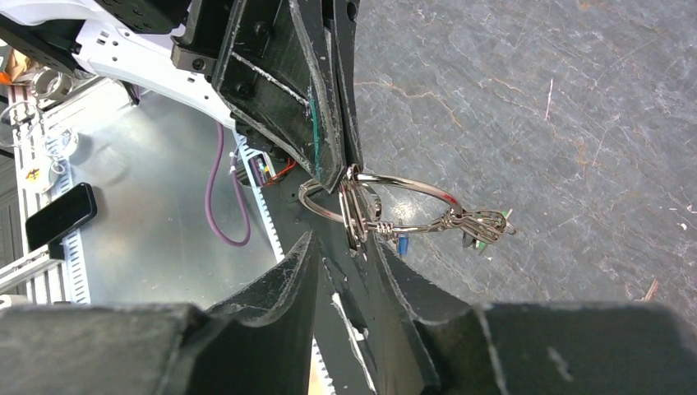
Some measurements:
> Is the point at x=509, y=50 more remote from the camera than the point at x=94, y=128? (yes/no)
no
> depth from camera for the point at x=145, y=84
[centimeters]
Estimated at 43.6 cm.
> which is nearer, the point at x=132, y=193 or the point at x=341, y=376
The point at x=341, y=376, by the look of it.
> how far is the point at x=145, y=84 from the point at x=132, y=193 in real life
[centimeters]
roughly 28.2 cm
> Tell me the distance between the point at x=94, y=128 and the point at x=565, y=183. [centimeters]
The distance is about 84.4 cm.
> Work out how far the point at x=565, y=183 is from the camera's viewpoint. [centimeters]
Looks like 48.0 cm.
> How far away from the viewer does the point at x=188, y=374 sit (centimeters)?
3.4 cm.
